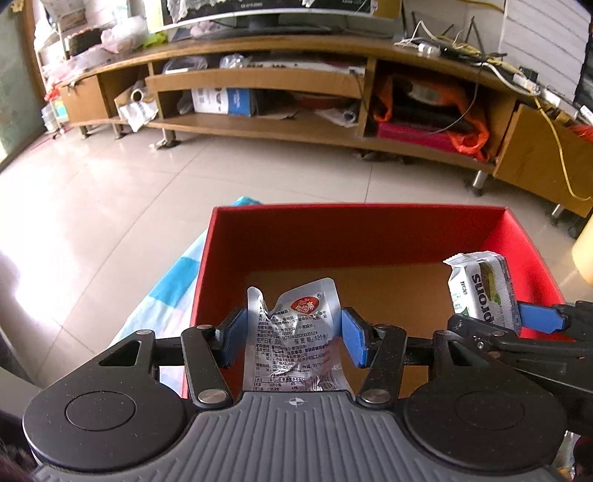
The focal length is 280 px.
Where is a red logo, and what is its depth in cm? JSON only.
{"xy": [305, 305], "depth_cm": 14.4}
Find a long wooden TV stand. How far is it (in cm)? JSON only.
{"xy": [522, 149], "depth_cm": 51.8}
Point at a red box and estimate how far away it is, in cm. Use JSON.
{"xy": [384, 255], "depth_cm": 25.0}
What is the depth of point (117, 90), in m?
0.902
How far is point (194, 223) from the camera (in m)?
0.675
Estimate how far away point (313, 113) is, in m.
0.817
